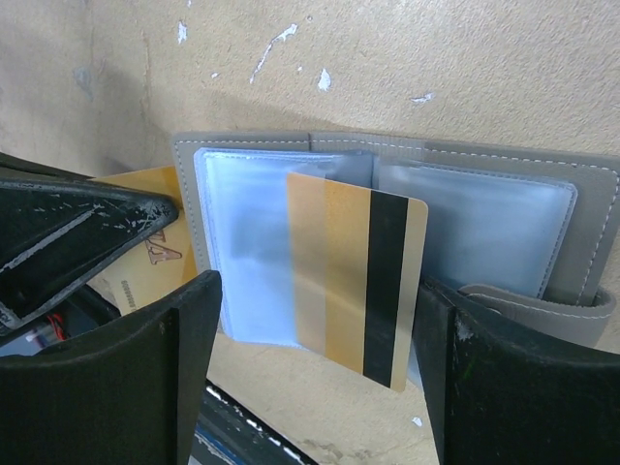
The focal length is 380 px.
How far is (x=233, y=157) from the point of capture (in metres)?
0.142

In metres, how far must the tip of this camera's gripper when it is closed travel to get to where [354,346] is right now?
0.033

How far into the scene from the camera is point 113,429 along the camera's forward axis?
0.235 feet

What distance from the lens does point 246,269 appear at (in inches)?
6.38

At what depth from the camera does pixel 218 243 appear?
0.160 m

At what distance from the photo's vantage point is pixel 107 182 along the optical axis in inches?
6.85

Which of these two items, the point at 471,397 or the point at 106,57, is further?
the point at 106,57

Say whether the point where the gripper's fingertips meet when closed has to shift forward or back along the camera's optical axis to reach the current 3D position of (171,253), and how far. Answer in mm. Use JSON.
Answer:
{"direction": "forward", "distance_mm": 47}

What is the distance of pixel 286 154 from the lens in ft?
0.453

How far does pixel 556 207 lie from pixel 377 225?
0.175 ft

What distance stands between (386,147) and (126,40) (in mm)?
138

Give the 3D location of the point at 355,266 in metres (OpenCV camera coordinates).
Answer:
(0.014, 0.011, 0.139)

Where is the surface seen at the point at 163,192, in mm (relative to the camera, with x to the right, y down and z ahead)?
(-74, -22, 184)

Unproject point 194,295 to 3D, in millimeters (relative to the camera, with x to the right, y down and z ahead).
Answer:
(-37, 18, 116)

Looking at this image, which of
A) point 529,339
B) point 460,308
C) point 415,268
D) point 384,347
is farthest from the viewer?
point 384,347

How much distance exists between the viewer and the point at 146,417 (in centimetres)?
8.5

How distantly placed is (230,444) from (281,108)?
0.266 meters

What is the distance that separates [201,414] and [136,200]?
205 mm

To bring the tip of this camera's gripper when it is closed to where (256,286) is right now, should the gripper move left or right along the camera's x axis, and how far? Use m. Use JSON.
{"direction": "left", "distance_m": 0.025}

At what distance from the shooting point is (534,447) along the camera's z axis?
0.067 meters

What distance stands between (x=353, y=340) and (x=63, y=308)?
302mm

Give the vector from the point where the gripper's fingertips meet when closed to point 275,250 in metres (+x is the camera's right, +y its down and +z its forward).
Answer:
(-0.015, -0.011, 0.004)

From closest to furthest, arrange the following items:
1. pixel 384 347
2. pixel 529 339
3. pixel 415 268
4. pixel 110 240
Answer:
pixel 529 339 → pixel 415 268 → pixel 384 347 → pixel 110 240

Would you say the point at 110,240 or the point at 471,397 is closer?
the point at 471,397

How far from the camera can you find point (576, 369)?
5.3cm

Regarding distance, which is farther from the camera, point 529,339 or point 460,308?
point 460,308

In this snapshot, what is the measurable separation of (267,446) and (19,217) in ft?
0.709
